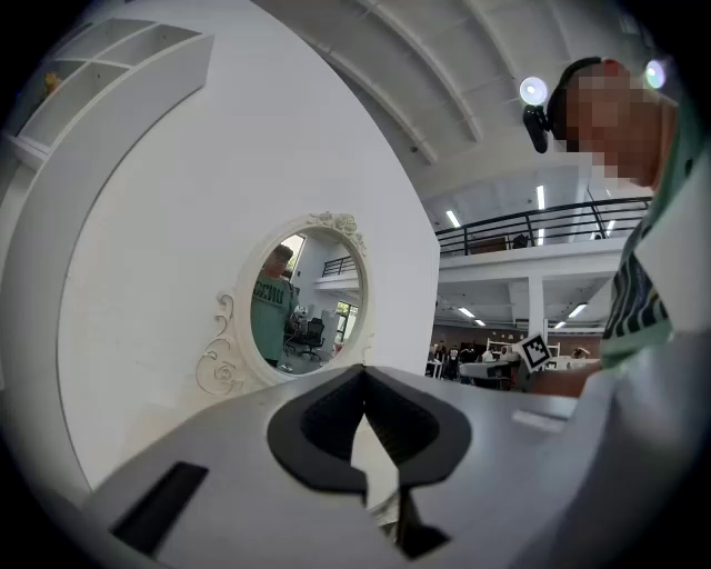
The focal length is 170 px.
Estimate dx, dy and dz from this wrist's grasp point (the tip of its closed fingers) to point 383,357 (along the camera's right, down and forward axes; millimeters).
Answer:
(125, 327, 712)

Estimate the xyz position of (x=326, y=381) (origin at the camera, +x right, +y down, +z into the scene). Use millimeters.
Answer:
(-18, 54, 85)

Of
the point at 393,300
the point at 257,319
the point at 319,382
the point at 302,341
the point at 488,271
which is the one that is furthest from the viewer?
the point at 488,271

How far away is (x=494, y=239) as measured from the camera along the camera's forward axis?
9.176 ft

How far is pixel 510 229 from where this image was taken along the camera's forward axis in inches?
108.39

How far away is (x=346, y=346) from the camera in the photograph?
712 mm

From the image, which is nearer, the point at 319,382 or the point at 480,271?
the point at 319,382

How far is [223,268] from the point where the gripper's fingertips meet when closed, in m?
0.523

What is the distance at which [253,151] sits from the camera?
472mm

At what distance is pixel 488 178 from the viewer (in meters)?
3.073

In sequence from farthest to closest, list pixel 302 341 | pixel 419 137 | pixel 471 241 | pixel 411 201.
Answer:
1. pixel 419 137
2. pixel 471 241
3. pixel 411 201
4. pixel 302 341

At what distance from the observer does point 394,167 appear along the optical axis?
3.540 feet

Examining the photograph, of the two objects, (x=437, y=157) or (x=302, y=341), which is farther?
(x=437, y=157)

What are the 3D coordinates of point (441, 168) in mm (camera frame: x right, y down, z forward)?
(2393, -3325, 3969)

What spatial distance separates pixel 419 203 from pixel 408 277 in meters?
0.692

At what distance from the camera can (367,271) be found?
2.506 ft

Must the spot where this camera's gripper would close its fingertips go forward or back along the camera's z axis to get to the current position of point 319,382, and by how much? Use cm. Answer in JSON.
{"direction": "back", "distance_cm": 2.7}

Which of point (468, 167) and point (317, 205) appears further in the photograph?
point (468, 167)

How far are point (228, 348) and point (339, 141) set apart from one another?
103.7 cm

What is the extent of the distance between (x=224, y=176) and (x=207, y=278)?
348 mm

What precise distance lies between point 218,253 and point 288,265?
0.235 meters

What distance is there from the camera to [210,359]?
363 millimetres

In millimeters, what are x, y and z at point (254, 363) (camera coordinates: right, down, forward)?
(-317, 246, 439)

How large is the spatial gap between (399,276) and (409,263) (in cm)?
15.2

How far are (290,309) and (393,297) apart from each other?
0.546 meters

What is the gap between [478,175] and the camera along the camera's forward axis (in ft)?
10.653

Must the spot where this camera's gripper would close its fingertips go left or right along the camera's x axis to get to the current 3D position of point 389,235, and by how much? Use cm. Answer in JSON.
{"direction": "right", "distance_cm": 17.0}
